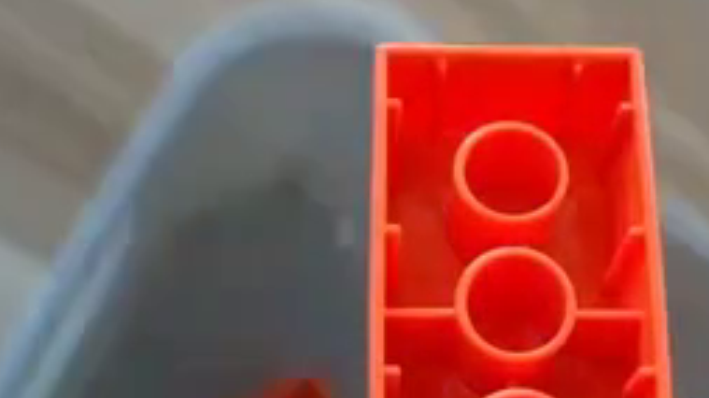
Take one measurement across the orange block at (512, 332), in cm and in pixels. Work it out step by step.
Actual span ≈ 3.0 cm
Opposite edges: (371, 332), (665, 332)
Span in the image = 665 - 371 = 294 px
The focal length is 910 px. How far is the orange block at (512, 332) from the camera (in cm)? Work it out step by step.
Depth = focal length × actual span / span in the image = 910 × 3.0 / 294 = 9.3 cm
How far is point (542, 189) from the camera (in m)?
0.105
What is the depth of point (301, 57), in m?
0.142
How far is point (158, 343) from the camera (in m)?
0.204
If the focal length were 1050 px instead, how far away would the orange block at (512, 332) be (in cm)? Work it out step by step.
Depth = focal length × actual span / span in the image = 1050 × 3.0 / 294 = 10.7 cm
